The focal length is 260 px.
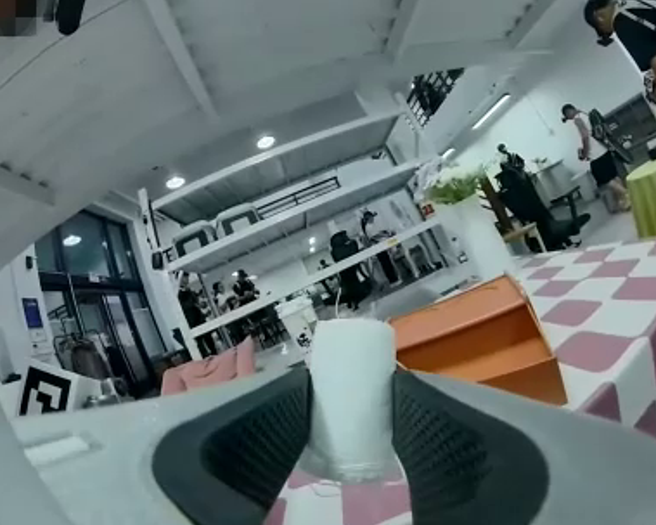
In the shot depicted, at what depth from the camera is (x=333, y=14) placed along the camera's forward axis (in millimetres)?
1645

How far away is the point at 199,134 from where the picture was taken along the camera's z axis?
218.6 cm

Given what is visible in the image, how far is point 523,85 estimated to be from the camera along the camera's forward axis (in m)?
3.166

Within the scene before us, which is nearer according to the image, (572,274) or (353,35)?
(572,274)

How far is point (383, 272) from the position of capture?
4.653 metres

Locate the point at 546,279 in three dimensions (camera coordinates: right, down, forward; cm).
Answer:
(45.7, 4.4, 44.6)

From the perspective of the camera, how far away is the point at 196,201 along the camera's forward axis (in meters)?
1.765

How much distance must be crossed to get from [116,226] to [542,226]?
7983mm

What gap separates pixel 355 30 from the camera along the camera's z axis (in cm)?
188.3

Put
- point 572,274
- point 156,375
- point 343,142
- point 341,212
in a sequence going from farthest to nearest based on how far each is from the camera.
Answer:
point 156,375 > point 341,212 > point 343,142 > point 572,274

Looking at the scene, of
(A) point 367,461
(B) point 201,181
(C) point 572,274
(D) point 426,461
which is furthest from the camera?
(B) point 201,181

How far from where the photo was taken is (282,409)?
0.280 feet

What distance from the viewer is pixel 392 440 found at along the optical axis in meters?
0.100

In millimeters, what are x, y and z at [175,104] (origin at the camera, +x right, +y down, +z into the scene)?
(-1383, -1368, 1935)

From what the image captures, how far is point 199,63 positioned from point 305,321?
87.74 inches

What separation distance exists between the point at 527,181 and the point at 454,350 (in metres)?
2.329

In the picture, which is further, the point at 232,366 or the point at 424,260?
the point at 424,260

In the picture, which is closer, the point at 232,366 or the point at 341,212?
the point at 232,366

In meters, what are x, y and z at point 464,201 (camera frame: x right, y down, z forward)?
(0.346, -0.152, 0.598)

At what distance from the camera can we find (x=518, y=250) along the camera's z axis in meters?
2.304

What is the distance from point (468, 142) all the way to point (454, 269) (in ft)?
13.884

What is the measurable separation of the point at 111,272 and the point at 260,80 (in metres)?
5.359

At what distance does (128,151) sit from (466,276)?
3089mm
